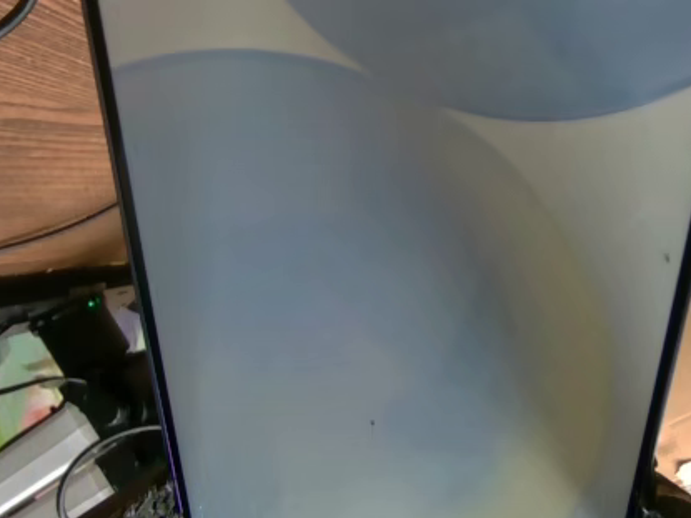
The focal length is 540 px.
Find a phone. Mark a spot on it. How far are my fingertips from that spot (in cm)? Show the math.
Where the fingertips would meet: at (410, 492), depth ≈ 9.5 cm
Phone: at (417, 172), depth ≈ 7.1 cm
Ahead = object depth - fingertip depth = 7.1 - 9.5 = -2.4 cm
Right of the fingertips ≈ 0.1 cm
Down from the fingertips ≈ -5.1 cm
Distance = √(ahead² + right² + down²) = √((-2.4)² + 0.1² + (-5.1)²) = 5.6 cm
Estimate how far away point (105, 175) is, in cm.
39.0
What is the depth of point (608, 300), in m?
0.077
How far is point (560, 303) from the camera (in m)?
0.077
